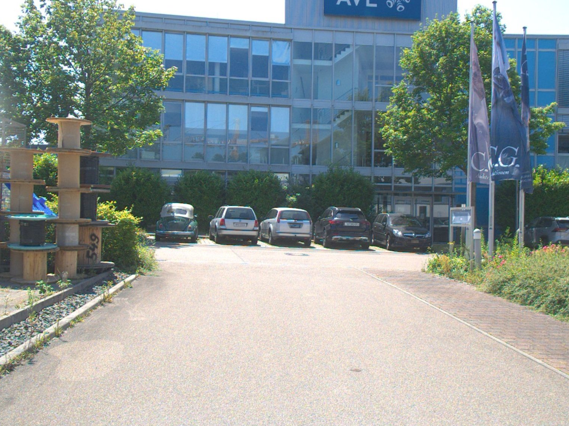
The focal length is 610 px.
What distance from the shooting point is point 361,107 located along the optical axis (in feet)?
115

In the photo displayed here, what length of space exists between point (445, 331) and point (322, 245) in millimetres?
18097

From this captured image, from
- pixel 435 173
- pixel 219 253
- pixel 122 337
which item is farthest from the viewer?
pixel 435 173

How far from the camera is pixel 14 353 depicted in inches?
240

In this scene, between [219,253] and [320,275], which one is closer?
[320,275]

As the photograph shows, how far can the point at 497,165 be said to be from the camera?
1435 centimetres

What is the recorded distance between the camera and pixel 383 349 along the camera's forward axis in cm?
681

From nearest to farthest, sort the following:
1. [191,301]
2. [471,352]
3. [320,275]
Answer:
[471,352] < [191,301] < [320,275]

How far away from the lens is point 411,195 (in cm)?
4002

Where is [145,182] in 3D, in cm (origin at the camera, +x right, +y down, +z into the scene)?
(-667, -141, 2934)

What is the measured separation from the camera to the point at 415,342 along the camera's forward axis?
7177 mm

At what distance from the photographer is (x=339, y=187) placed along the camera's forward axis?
30487 millimetres

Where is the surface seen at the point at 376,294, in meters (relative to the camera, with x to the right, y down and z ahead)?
(1.67, 1.42, 11.15)

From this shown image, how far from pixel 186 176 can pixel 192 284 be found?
19403 millimetres

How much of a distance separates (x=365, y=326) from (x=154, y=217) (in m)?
22.5

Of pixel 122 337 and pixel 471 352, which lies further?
pixel 122 337

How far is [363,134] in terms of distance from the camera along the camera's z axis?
40.0 metres

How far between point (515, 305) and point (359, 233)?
14527 mm

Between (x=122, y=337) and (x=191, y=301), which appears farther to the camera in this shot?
(x=191, y=301)

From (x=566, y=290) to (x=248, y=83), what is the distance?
26.7 meters

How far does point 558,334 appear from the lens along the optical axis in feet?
25.7

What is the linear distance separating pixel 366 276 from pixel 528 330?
21.0 ft

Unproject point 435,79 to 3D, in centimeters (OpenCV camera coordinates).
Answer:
(714, -600, 2864)
